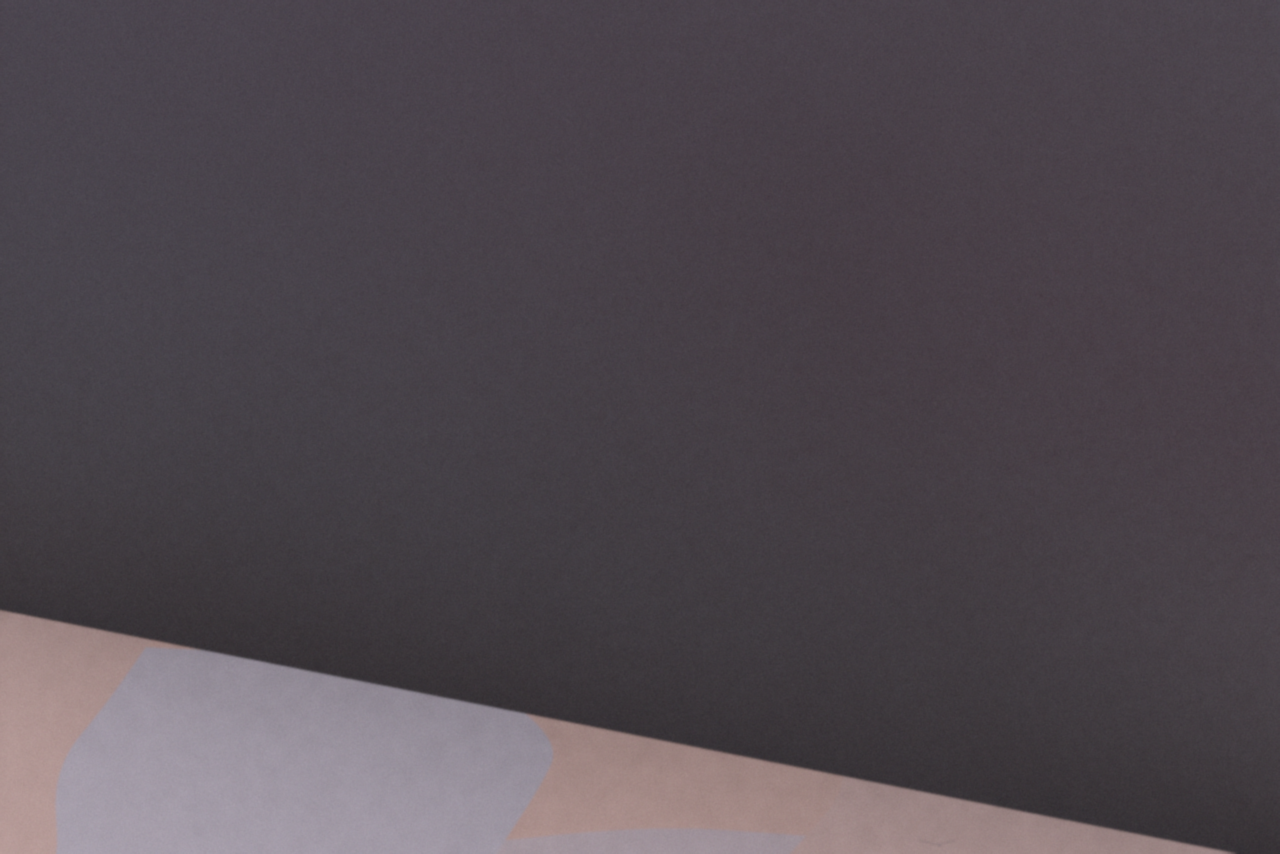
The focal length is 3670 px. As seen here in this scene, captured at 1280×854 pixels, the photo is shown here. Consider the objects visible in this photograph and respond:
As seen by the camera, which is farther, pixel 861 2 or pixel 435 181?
pixel 435 181

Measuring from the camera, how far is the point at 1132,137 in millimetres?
509

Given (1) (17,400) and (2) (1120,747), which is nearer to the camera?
(2) (1120,747)

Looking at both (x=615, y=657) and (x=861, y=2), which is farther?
(x=615, y=657)

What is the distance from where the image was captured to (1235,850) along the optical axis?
529mm

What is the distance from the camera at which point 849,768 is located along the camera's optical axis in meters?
0.556

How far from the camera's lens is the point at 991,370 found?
1.732 feet

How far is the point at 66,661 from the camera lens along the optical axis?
0.602 m

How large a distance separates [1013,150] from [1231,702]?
0.085 meters

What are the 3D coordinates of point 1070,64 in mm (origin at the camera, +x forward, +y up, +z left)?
(510, 50, -60)

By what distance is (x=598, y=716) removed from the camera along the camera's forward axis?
0.574m

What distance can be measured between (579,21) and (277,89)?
2.20 inches

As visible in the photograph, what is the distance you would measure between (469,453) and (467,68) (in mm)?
61

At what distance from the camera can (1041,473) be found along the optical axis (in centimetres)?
52.8

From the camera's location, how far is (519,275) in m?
0.561

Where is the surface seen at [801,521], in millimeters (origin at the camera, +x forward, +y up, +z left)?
(549, -14, -24)

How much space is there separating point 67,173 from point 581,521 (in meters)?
0.105

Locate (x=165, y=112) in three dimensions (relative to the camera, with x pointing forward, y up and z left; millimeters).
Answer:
(584, 50, 76)

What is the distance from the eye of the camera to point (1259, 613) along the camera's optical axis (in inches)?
20.39

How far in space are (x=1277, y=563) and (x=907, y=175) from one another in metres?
0.076

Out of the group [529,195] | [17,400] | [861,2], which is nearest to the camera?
[861,2]

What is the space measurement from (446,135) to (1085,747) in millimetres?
134

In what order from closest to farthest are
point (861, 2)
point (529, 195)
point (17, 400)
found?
point (861, 2) < point (529, 195) < point (17, 400)
